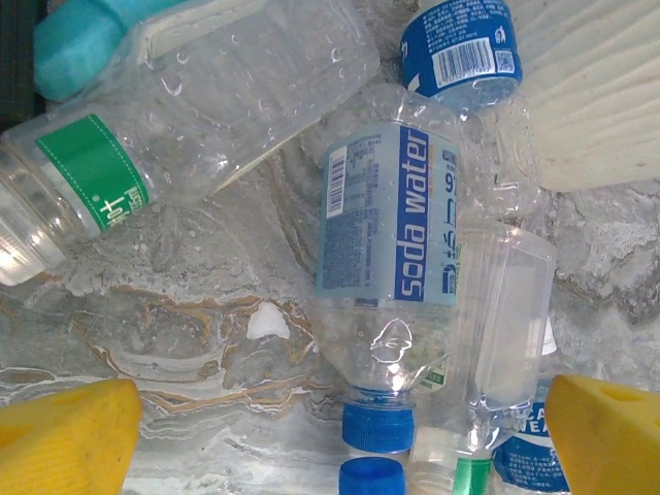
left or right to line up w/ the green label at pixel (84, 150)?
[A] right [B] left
[B]
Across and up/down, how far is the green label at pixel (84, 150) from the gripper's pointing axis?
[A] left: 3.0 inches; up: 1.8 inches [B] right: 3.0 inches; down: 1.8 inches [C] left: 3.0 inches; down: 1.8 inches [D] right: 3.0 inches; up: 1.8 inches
[A]
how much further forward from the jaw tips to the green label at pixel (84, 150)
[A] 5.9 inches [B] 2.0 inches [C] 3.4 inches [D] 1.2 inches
[B]
